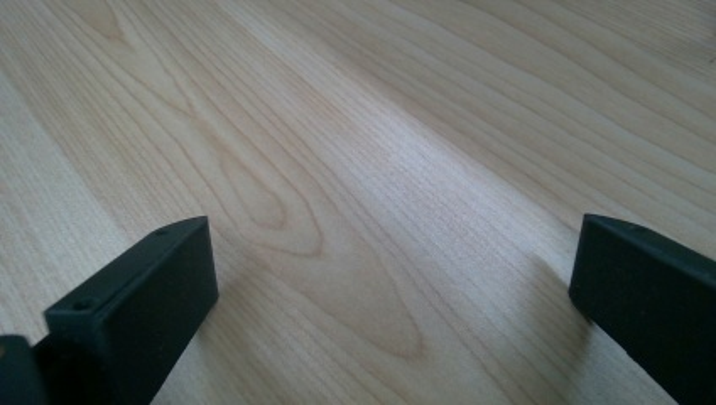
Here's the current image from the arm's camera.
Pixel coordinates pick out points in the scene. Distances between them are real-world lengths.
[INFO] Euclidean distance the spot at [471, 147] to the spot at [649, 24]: 3.9 inches.
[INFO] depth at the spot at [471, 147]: 4.5 inches.
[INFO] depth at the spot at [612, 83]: 5.0 inches.
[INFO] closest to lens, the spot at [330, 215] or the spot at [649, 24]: The spot at [330, 215].
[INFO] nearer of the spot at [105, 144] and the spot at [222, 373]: The spot at [222, 373].
